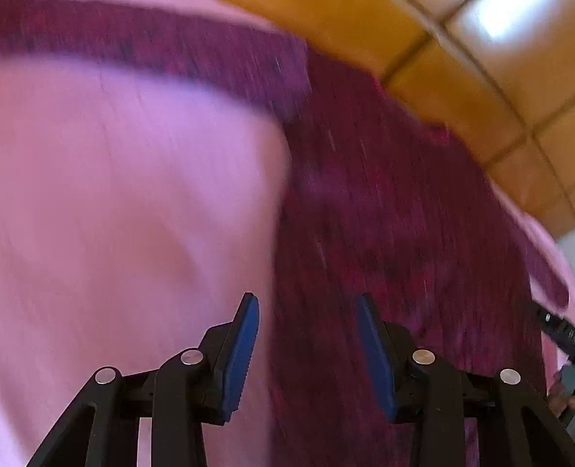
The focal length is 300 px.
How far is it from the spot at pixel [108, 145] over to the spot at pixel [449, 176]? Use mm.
342 millimeters or so.
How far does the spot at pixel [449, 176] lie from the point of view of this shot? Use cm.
Close to 31.2 centimeters.
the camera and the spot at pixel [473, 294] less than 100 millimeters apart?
No.
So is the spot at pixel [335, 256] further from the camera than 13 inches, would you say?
No.
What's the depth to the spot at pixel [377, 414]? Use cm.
About 13.9 centimeters.
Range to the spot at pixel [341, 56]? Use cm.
42.6 centimeters.
